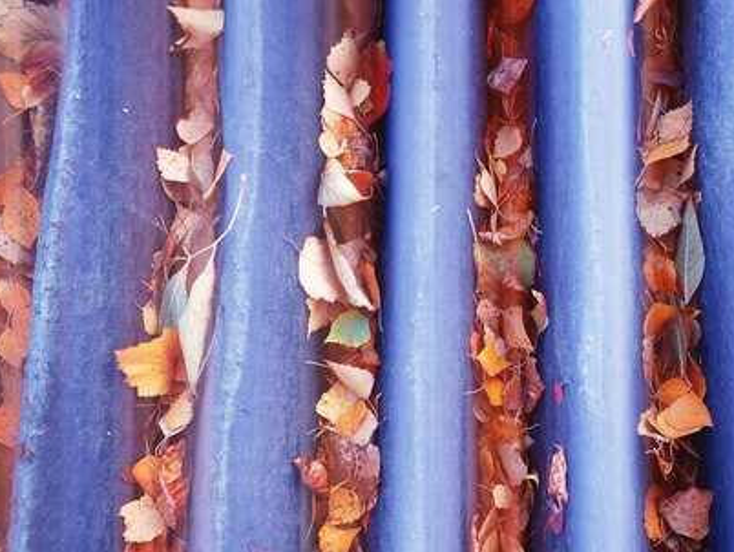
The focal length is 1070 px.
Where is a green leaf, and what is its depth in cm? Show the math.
Position in the image: (691, 254)
Edge pixels: (689, 304), (691, 201)
Apparent size = √((691 - 689)² + (304 - 201)²) = 103 px
Actual size ≈ 5.7 cm
Distance from the camera = focal length × actual size / apparent size = 1070 × 5.7 / 103 = 59.2 cm
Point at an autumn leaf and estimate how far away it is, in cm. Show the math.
Position in the image: (198, 322)
Edge pixels: (190, 386), (210, 256)
Apparent size = √((210 - 190)² + (386 - 256)²) = 132 px
Actual size ≈ 7.0 cm
Distance from the camera = focal length × actual size / apparent size = 1070 × 7.0 / 132 = 56.7 cm
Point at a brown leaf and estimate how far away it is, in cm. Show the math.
Position in the image: (152, 364)
Edge pixels: (130, 384), (178, 339)
Apparent size = √((178 - 130)² + (384 - 339)²) = 66 px
Actual size ≈ 3.6 cm
Distance from the camera = focal length × actual size / apparent size = 1070 × 3.6 / 66 = 58.4 cm
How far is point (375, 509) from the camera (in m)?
0.588
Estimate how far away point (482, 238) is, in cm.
59.8
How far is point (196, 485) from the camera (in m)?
0.573
